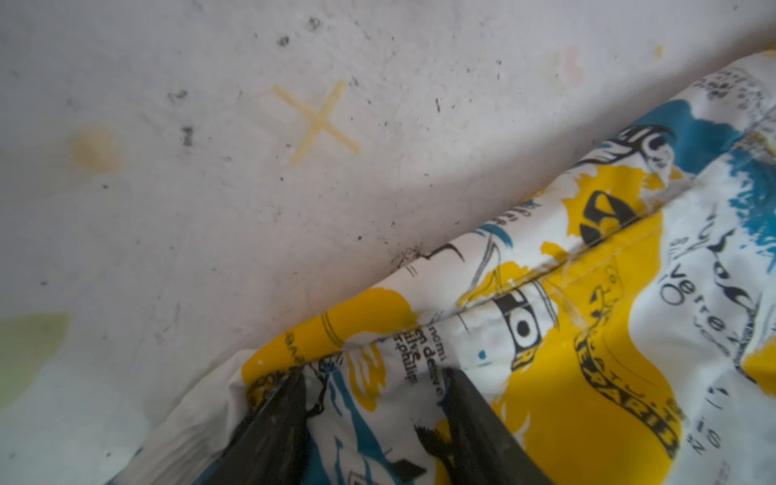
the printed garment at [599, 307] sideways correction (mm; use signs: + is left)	-89
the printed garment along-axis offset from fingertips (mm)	21
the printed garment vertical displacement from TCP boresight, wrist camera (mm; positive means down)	-15
